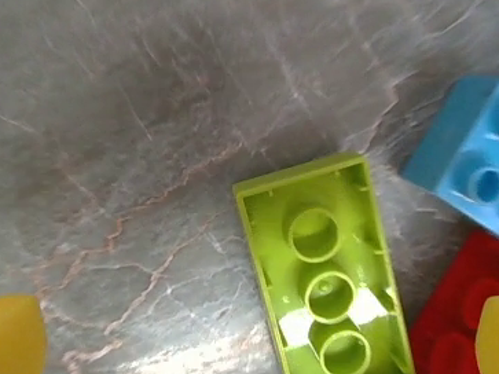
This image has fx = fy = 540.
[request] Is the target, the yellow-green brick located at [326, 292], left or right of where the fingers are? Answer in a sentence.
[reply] To reach the yellow-green brick located at [326, 292], the hand has to go right.
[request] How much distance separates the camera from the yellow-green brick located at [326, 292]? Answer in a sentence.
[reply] From the viewpoint of this photo, the yellow-green brick located at [326, 292] is 0.135 m away.
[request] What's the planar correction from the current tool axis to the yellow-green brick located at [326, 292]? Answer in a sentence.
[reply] Aligning the claw with the yellow-green brick located at [326, 292] in the gripper's frame takes 0.017 m right and 0.025 m down.
